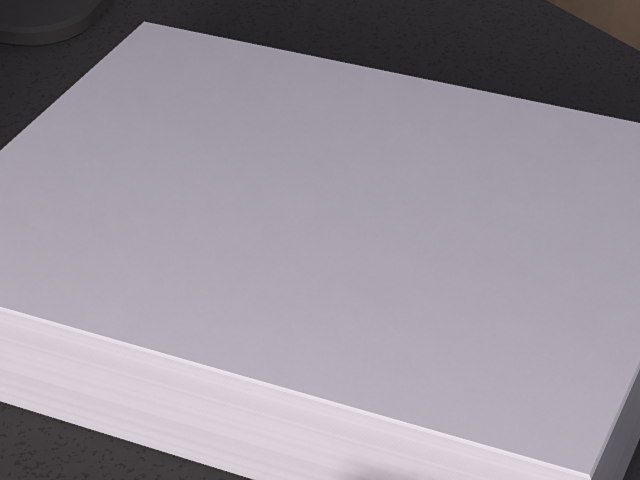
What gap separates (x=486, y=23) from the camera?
2.368 ft

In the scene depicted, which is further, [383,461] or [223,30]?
[223,30]

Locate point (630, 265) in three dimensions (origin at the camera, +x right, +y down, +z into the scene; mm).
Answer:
(98, 8, 505)

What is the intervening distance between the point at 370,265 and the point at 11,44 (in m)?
0.273

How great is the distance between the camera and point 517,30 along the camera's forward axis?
71.6 centimetres

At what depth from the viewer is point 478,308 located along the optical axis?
1.603ft

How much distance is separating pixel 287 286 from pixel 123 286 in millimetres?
51

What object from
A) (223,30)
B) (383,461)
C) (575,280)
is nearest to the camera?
(383,461)

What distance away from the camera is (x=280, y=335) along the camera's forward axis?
1.575ft

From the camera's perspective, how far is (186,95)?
0.595 m

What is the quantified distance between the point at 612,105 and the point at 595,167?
11.9 centimetres

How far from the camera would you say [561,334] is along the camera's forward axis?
478 mm

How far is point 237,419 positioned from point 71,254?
0.084 metres

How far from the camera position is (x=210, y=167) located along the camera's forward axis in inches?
21.87

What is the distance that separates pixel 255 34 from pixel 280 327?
0.263 meters

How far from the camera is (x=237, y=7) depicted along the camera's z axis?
29.10 inches

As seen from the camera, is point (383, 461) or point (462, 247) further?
point (462, 247)

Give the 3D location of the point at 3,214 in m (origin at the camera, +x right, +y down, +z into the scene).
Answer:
(-0.106, -0.009, 0.535)

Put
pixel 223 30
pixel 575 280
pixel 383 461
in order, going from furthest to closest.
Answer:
pixel 223 30 → pixel 575 280 → pixel 383 461

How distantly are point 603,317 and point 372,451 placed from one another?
84 millimetres

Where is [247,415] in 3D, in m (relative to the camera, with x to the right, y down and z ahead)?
(-0.021, 0.052, 0.473)

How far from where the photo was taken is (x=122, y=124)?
0.580 metres
